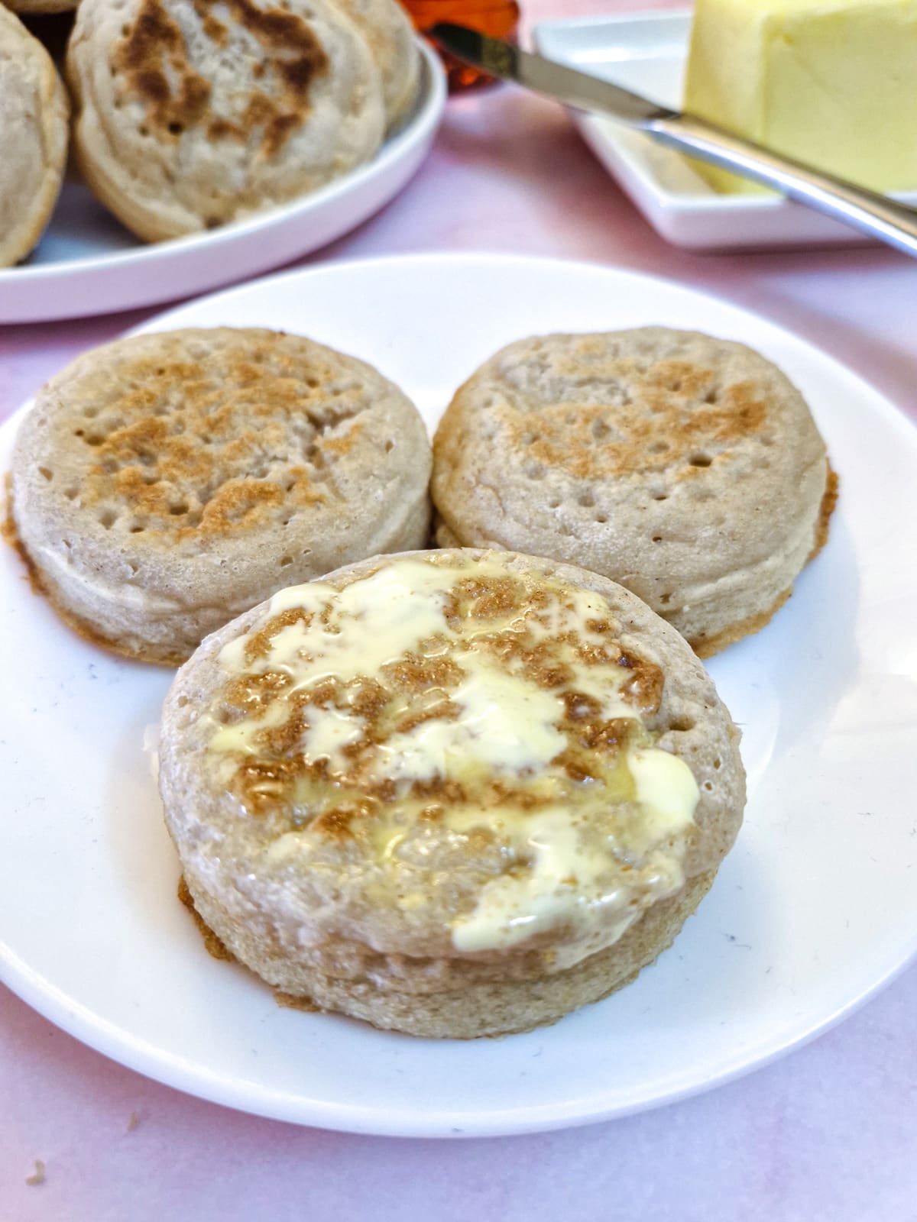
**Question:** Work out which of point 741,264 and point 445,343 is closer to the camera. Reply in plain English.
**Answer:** Looking at point 741,264 and point 445,343, what sits nearer the lens is point 445,343.

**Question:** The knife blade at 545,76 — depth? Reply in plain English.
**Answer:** The knife blade at 545,76 lies at roughly 0.472m from the camera.

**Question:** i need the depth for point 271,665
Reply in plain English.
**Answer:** Measured from the camera, point 271,665 is 0.267m away.

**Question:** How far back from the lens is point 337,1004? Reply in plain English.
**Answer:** The range from the camera to point 337,1004 is 0.250m.

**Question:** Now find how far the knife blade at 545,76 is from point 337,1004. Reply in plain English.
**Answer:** The 3D distance between point 337,1004 and the knife blade at 545,76 comes to 0.314m.

